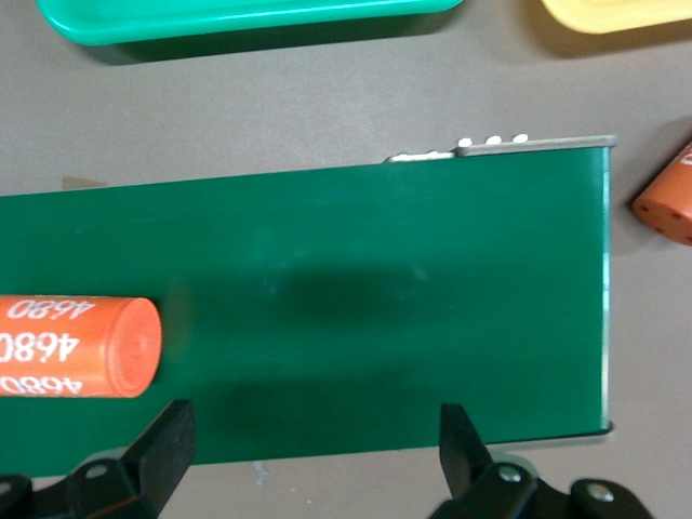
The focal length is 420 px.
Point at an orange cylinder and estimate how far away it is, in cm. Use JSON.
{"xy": [66, 345], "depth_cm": 17.2}
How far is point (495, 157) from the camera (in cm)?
20.1
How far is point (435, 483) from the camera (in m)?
0.300
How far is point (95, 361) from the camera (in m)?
0.171
